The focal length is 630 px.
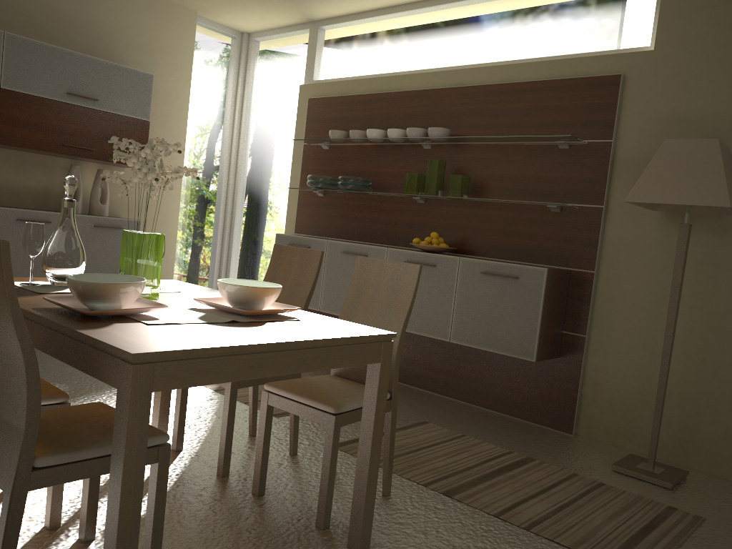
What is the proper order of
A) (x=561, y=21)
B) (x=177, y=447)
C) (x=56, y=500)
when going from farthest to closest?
(x=561, y=21) > (x=177, y=447) > (x=56, y=500)

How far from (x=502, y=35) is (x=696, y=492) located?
3.21m

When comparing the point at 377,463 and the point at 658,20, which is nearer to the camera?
the point at 377,463

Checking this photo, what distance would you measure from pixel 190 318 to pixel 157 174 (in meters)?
0.58

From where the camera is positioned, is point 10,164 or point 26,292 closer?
point 26,292

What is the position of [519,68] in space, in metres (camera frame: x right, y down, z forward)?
(1.05, -1.41, 4.34)

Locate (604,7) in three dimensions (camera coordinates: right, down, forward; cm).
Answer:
(154, -172, 409)

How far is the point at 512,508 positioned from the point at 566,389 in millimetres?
1448

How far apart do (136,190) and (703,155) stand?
14.8 feet

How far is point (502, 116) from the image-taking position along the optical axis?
14.3 feet

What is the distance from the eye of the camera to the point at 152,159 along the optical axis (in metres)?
2.29

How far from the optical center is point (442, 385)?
183 inches

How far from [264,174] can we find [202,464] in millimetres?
3855

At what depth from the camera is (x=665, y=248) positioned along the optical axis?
370 centimetres

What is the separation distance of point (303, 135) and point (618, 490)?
12.9 feet

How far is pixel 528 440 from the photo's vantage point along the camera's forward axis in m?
3.80

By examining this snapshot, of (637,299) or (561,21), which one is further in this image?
(561,21)

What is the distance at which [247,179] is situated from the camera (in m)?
6.43

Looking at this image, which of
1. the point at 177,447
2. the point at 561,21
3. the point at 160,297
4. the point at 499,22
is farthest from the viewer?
the point at 499,22

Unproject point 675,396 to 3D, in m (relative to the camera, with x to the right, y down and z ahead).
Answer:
(1.78, 0.70, 3.65)

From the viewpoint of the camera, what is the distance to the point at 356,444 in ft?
11.0

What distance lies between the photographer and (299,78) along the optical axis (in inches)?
235

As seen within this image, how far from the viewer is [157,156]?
2.28 m
